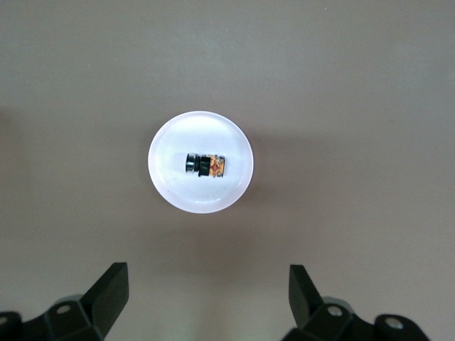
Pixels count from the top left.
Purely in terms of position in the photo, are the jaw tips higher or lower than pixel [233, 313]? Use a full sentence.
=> In the photo, the jaw tips appear higher than pixel [233, 313].
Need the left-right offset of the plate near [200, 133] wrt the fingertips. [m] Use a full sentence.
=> The left-right offset of the plate near [200, 133] with respect to the end effector is 0.037 m to the left.
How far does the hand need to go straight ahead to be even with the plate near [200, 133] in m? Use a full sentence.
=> The approach-axis offset between the TCP and the plate near [200, 133] is 0.334 m.
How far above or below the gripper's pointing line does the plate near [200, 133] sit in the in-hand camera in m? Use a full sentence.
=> The up/down offset of the plate near [200, 133] from the tool axis, in the end effector's frame, is 0.089 m up.
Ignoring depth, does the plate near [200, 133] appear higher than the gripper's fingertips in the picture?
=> Yes.
